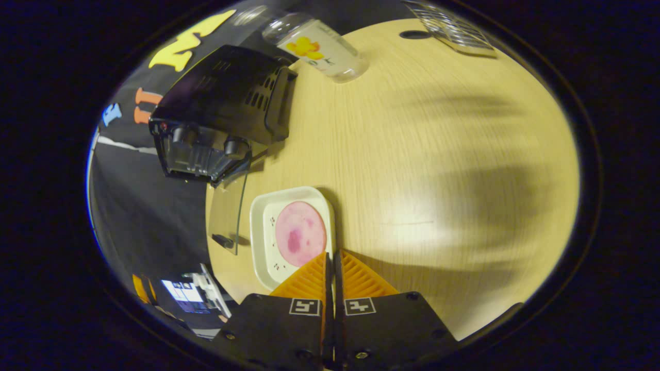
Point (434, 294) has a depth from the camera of 0.083 m.
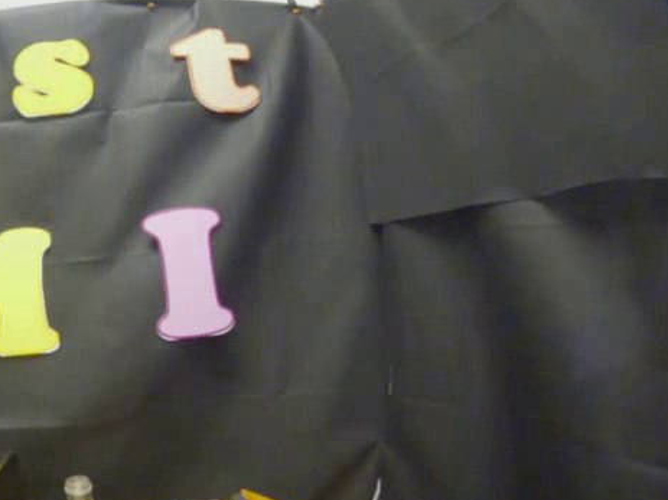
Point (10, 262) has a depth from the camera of 0.762 m.
